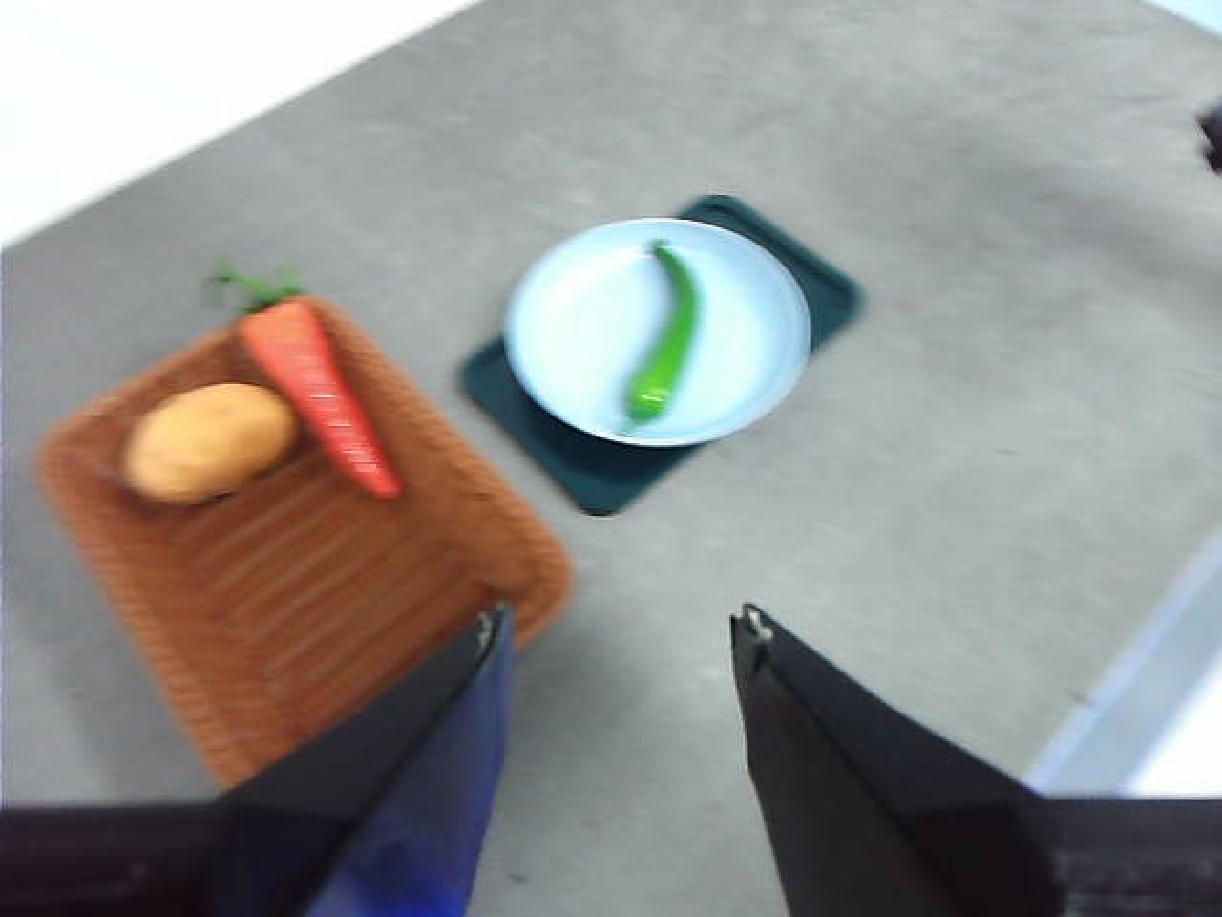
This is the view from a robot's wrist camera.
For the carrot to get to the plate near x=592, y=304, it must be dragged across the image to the right.
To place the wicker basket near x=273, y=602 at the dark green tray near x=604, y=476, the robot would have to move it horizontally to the right in the image.
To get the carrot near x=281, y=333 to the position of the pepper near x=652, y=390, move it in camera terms 23 cm right, 3 cm down and 4 cm forward.
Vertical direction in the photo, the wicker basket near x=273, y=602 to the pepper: up.
